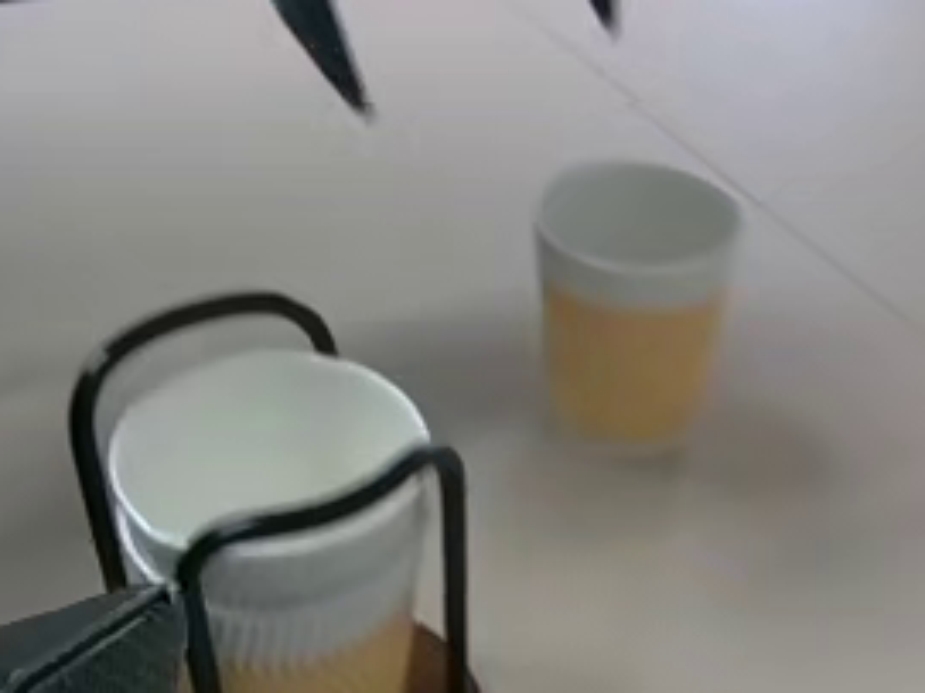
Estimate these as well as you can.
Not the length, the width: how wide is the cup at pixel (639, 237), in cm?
about 5.7cm
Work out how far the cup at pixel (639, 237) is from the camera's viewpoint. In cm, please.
about 45.9cm
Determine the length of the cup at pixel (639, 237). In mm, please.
about 95mm
